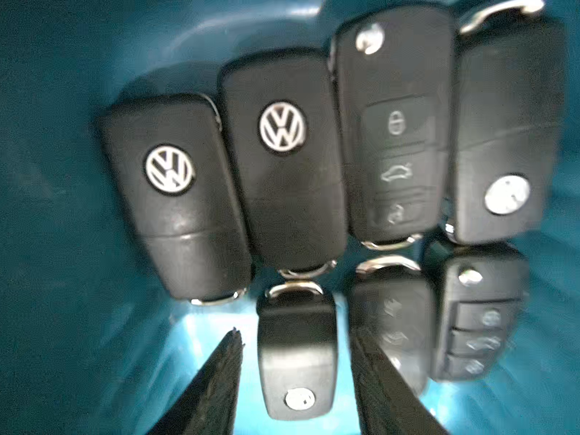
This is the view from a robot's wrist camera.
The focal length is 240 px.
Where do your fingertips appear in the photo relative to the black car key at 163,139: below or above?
The fingertips appear below the black car key at 163,139 in the photo.
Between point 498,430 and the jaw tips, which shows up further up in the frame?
In the frame, the jaw tips appear further up.
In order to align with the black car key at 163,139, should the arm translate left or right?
From what I can see, left.
